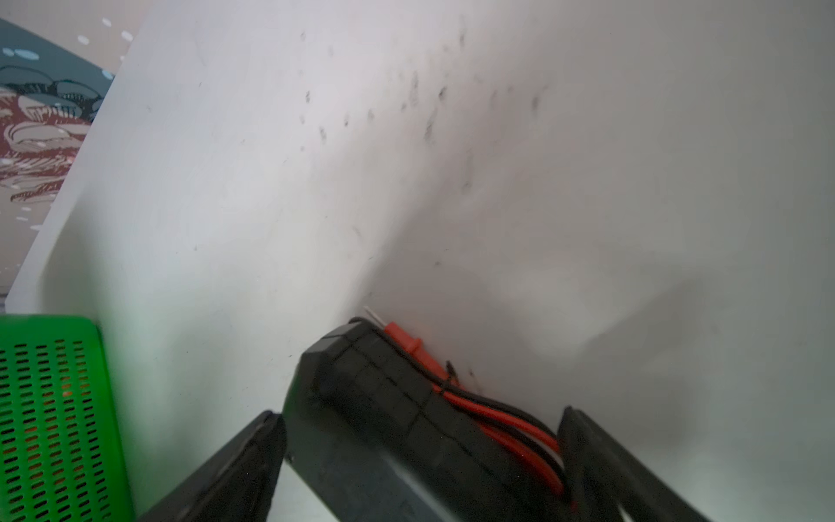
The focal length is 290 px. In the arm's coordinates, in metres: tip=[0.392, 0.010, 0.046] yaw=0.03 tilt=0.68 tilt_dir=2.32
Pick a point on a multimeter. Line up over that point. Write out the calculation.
Multimeter: pixel (383, 406)
Spot straight below the gripper: (422, 423)
Gap right in the picture ≈ -0.012 m
Gap up in the picture ≈ 0.003 m
Picture right, in the arm's axes = (cos(yaw), sin(yaw)) = (cos(0.03), sin(0.03)) = (1.000, 0.030)
Picture up, in the arm's axes = (-sin(yaw), cos(yaw)) = (-0.030, 1.000)
Move = gap right × picture right + gap up × picture up = -0.012 × (1.000, 0.030) + 0.003 × (-0.030, 1.000) = (-0.012, 0.003) m
New position = tip + move = (0.392, 0.010) + (-0.012, 0.003) = (0.380, 0.013) m
Length of the move = √((-0.012)² + 0.003²) = 0.012 m
Lined up before moving (within 0.02 m)? 0.012 < 0.02, so yes
